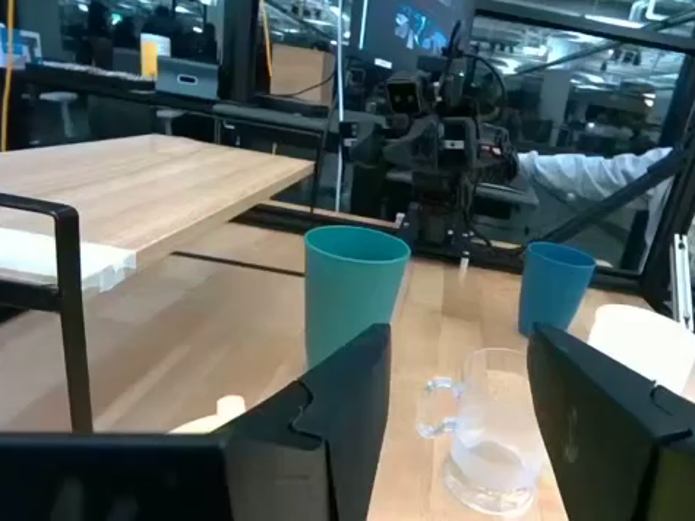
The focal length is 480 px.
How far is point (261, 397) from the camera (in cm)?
37.1
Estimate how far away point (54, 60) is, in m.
2.06
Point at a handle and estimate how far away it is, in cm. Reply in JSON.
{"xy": [430, 430], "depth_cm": 34.7}
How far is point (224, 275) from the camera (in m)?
0.57
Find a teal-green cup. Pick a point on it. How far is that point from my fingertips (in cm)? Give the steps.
Where the fingertips would meet: at (463, 345), depth ≈ 11.0 cm
Teal-green cup: at (359, 302), depth ≈ 36.1 cm
Forward = object depth - fingertip depth = 36.1 - 11.0 = 25.1 cm
Right of the fingertips ≈ -5.6 cm
Down from the fingertips ≈ 1.1 cm
Total distance = √(forward² + right² + down²) = √(25.1² + (-5.6)² + 1.1²) = 25.7 cm
